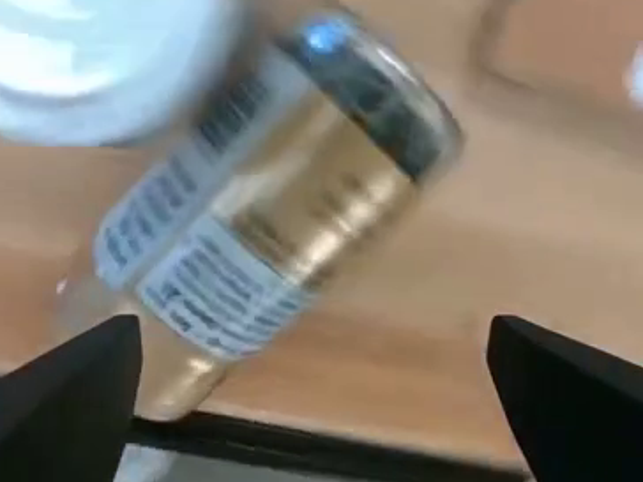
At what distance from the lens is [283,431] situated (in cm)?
22.4

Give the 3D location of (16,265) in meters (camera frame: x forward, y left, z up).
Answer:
(0.189, 0.106, -0.009)

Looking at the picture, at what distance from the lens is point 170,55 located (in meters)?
0.164

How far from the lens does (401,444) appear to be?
230mm

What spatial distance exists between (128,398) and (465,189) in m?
0.135

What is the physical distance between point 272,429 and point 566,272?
123mm

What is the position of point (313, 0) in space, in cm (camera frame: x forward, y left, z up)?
(17.0, 0.3, 7.1)

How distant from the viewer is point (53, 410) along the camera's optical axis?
0.069m

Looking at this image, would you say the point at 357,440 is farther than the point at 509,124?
Yes

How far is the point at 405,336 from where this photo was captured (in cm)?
21.3

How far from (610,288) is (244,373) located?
13.5 cm

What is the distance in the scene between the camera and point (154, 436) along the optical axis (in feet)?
0.717

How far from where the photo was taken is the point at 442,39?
0.583 ft

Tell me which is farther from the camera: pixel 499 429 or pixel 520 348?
pixel 499 429

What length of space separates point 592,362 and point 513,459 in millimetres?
169

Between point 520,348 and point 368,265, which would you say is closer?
point 520,348

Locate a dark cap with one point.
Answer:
[398,113]

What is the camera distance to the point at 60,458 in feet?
0.231

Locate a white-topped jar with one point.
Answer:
[45,16]
